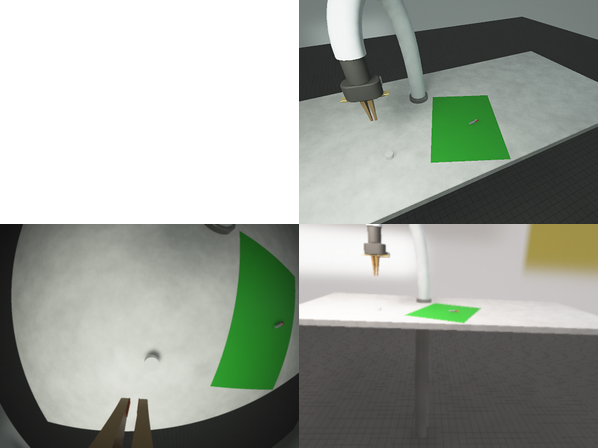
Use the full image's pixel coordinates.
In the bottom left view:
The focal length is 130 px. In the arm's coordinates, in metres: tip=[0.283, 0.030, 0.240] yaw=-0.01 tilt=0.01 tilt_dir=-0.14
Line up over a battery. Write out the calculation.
Battery: pixel (279, 324)
Going straight down, the gripper lands at: (143, 349)
Error right in the image ≈ 0.348 m
Error up in the image ≈ 0.061 m
Image right, in the arm's axes = (cos(yaw), sin(yaw)) = (cos(-0.01), sin(-0.01)) = (1.000, -0.010)
Image up, in the arm's axes = (-sin(yaw), cos(yaw)) = (0.010, 1.000)
Move = error right * image right + error up * image up = 0.348 * (1.000, -0.010) + 0.061 * (0.010, 1.000) = (0.349, 0.058) m
Goal = tip + move = (0.283, 0.030) + (0.349, 0.058) = (0.632, 0.088) m
Length of the move = sqrt(0.349^2 + 0.058^2) = 0.354 m
Lined up already (within 0.02 m)? 0.354 >= 0.02, so no
